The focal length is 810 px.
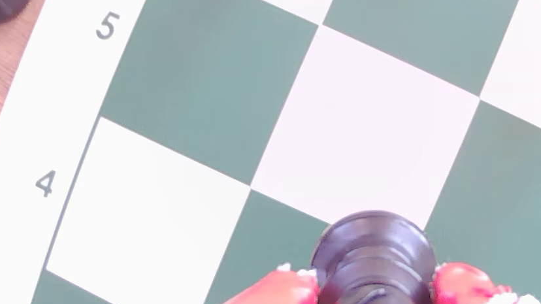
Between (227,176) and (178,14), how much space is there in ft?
0.121

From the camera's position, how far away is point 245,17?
0.172 m

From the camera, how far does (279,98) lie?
173 mm

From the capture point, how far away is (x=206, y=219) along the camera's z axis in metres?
0.175

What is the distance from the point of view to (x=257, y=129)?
174mm

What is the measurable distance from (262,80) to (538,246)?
2.80 inches

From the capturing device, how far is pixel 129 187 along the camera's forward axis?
0.577ft

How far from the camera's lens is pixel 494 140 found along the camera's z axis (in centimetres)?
17.0

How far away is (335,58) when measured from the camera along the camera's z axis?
17.2 centimetres

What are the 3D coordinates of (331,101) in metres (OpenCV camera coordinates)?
(0.013, -0.011, 0.172)

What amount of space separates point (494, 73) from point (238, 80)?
0.181 feet

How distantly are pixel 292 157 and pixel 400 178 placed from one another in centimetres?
2.4

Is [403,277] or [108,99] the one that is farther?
[108,99]

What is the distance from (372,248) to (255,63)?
0.067 metres

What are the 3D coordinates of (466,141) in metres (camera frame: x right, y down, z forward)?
(0.042, -0.002, 0.171)

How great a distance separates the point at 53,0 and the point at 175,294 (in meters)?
0.072

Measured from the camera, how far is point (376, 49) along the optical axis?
0.171m

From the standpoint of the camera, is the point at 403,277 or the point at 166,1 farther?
the point at 166,1

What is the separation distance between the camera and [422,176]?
172 millimetres

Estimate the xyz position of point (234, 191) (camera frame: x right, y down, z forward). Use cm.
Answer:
(-0.8, 0.9, 17.5)

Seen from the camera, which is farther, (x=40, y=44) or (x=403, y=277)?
(x=40, y=44)
